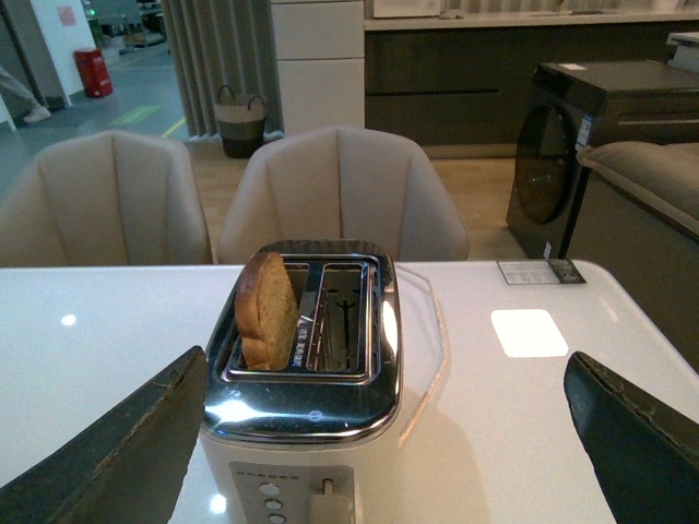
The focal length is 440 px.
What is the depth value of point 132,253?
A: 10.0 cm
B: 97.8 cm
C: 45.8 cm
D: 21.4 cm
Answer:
B: 97.8 cm
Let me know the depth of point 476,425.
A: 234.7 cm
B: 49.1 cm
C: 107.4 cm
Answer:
B: 49.1 cm
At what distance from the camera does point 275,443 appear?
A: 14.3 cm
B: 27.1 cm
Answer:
B: 27.1 cm
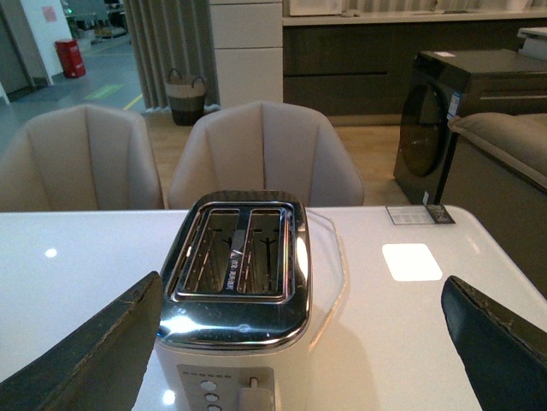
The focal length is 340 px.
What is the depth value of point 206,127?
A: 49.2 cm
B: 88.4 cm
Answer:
B: 88.4 cm
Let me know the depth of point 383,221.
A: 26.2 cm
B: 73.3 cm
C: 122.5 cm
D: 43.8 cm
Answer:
B: 73.3 cm
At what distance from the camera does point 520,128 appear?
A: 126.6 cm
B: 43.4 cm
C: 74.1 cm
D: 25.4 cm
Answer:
A: 126.6 cm
